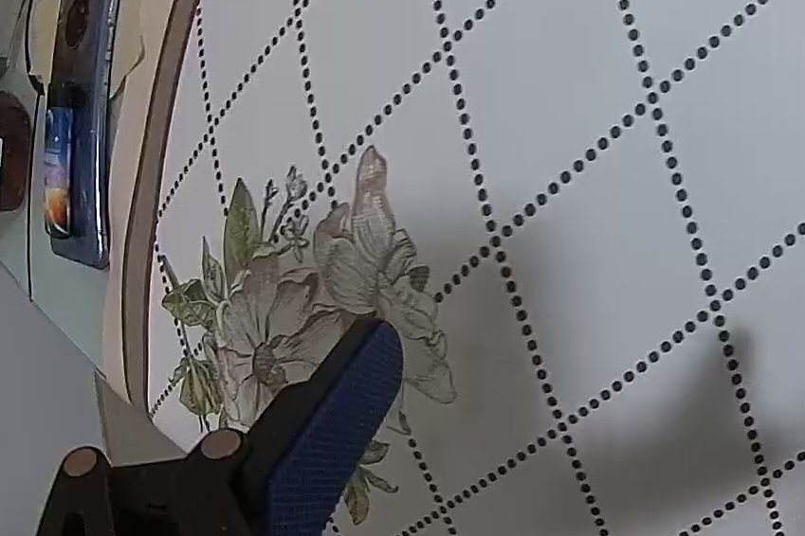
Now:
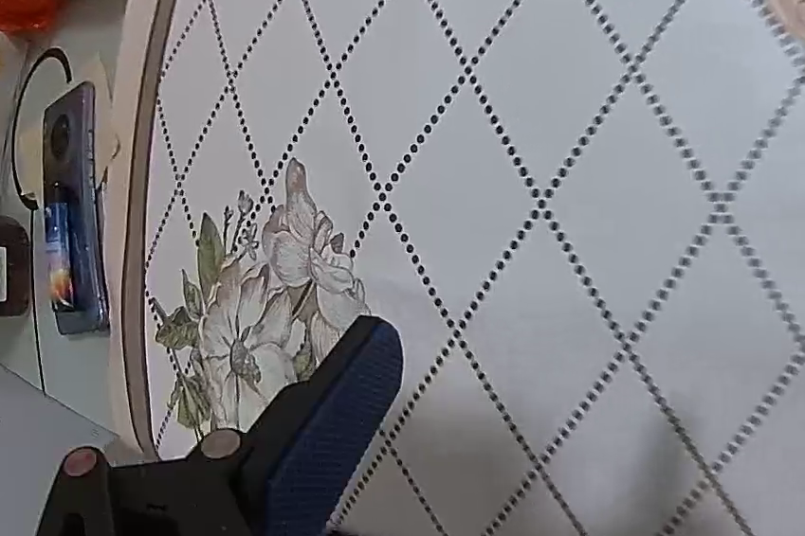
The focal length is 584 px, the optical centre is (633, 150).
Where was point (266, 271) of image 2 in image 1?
[315, 281]
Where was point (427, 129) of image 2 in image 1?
[578, 166]
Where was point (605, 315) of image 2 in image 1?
[754, 447]
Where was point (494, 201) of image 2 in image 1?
[652, 284]
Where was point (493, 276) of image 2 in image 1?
[629, 377]
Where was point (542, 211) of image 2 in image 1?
[713, 314]
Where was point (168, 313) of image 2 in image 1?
[180, 281]
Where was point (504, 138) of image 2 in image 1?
[686, 208]
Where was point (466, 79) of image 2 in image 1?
[648, 109]
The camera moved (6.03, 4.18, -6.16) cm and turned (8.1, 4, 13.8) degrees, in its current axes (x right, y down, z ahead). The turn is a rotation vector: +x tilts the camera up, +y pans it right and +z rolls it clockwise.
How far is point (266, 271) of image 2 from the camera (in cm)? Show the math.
Match in image 1: (315, 281)
Lens distortion: too large to triangulate
Depth by eye ≈ 22.4 cm
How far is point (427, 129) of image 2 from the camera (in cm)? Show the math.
Match in image 1: (578, 166)
Lens distortion: too large to triangulate
Depth by eye ≈ 22.8 cm
